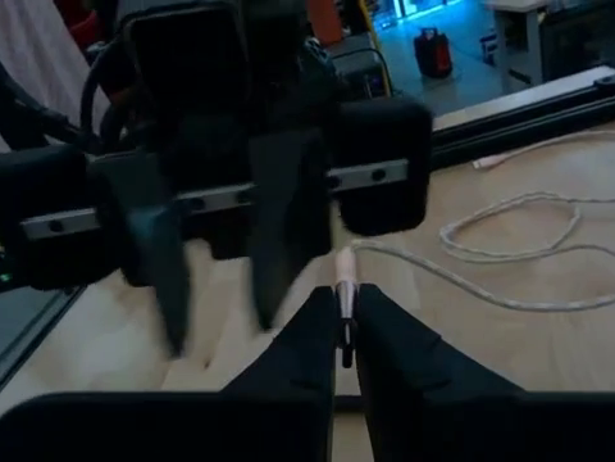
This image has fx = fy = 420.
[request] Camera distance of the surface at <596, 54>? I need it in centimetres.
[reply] 254.5
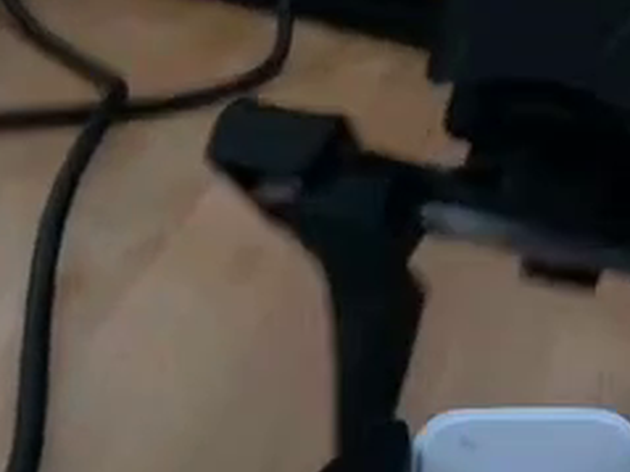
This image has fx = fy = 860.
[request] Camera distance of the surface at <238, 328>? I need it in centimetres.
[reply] 35.5
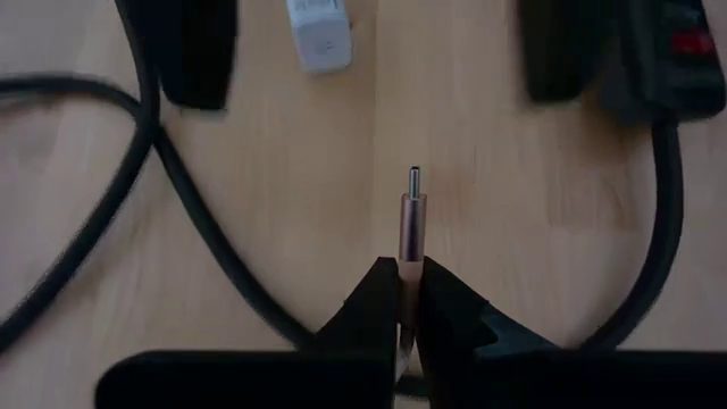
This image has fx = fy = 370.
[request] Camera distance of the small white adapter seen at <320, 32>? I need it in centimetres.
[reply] 18.0
